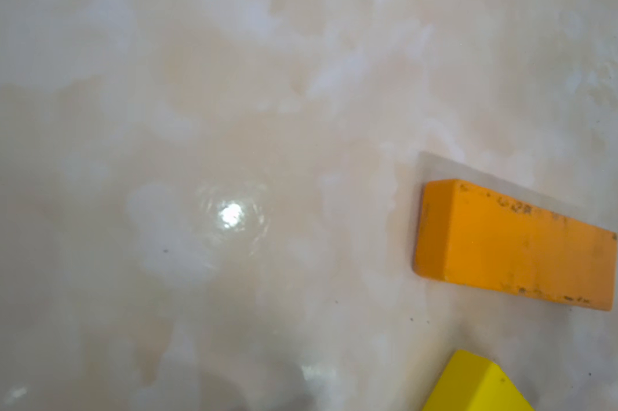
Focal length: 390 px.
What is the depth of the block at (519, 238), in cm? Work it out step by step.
Real size ≈ 2.7 cm
Opposite edges: (509, 292), (526, 203)
Apparent size = sqrt((526 - 509)^2 + (292 - 203)^2) = 91 px
Distance = focal length * real size / apparent size = 390 * 2.7 / 91 = 11.6 cm
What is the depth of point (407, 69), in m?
0.122
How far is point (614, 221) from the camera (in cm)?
17.3
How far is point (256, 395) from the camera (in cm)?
9.8
